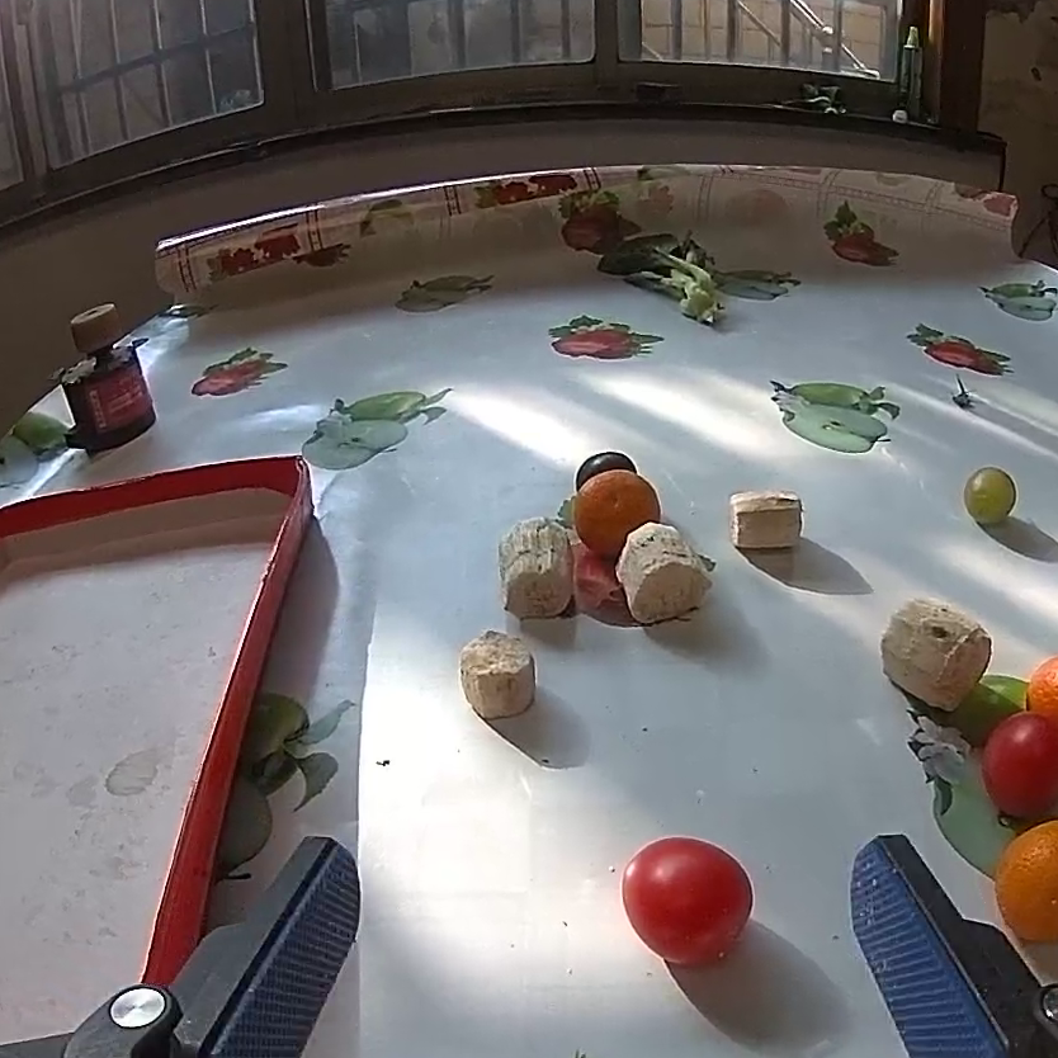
Q1. What sign is the dark jar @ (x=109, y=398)'s horizontal offset from centre if rightward counts as positive, negative or positive?
A1. negative

Q2. Plotting raw top-origin pixel (x, y) centers on a standard y-up chart, which point sits nearer the chart's top, the red tomato @ (x=688, y=896) or the dark jar?
A2. the red tomato

Q3. Does the dark jar come before or after the image centre in a left-to-right scan?
A3. before

Q4. Suppose the image is rotated 180 degrees. Which of the dark jar or the red tomato @ (x=688, y=896) would end up nearer the bottom edge?
A4. the dark jar

Q5. Assuming the red tomato @ (x=688, y=896) and the dark jar were identical in real size, which would cover fewer pixels, the dark jar or the red tomato @ (x=688, y=896)?
A5. the dark jar

